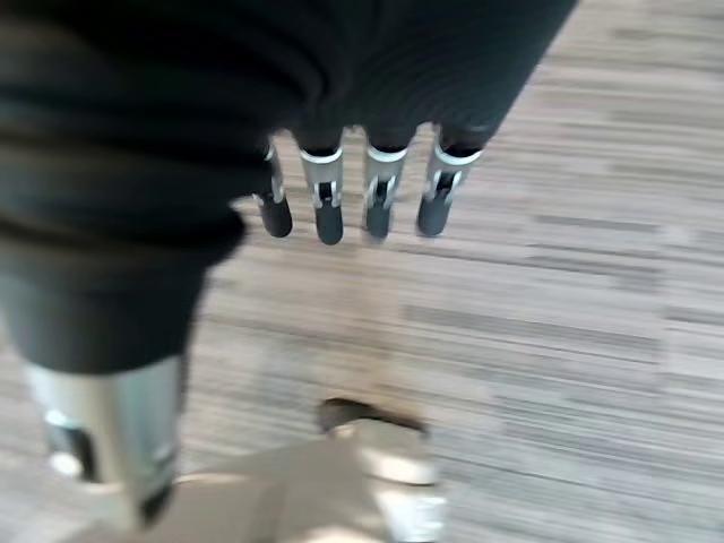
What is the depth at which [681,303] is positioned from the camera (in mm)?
597

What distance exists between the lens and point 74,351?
0.068 meters

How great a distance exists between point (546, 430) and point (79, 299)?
66.7 centimetres

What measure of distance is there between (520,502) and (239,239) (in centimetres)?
65.1

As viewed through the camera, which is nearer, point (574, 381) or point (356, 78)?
point (356, 78)

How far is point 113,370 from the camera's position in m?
0.072

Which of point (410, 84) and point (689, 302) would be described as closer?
point (410, 84)

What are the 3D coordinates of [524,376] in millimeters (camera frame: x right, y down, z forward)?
(298, 145, 595)

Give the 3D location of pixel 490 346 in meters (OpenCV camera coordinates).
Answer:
(0.249, 0.099, 0.612)

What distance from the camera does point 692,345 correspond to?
578mm

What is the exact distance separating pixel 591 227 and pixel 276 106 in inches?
29.44

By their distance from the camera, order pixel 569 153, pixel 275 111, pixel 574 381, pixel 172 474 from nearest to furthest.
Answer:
pixel 275 111 < pixel 172 474 < pixel 574 381 < pixel 569 153

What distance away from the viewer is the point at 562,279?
0.628 meters

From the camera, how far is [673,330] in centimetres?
58.8

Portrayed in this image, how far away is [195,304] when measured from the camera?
0.079 meters

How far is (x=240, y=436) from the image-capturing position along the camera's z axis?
624 mm

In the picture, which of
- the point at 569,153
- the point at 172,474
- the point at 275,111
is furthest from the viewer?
the point at 569,153

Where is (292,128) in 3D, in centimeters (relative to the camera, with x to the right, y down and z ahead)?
(-1.1, -3.3, 7.5)

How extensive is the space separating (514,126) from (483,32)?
0.790 m

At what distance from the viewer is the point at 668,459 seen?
543mm

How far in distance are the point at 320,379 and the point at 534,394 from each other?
14.01 inches

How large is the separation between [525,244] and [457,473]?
16.15 inches

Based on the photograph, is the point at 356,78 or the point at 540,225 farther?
the point at 540,225
